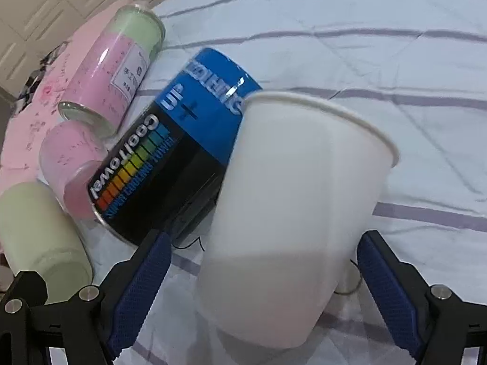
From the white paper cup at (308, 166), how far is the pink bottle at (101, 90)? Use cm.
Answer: Around 21.3 centimeters, point to point.
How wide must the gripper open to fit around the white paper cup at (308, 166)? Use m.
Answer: Around 0.055 meters across.
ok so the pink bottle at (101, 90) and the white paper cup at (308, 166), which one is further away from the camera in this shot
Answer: It's the pink bottle.
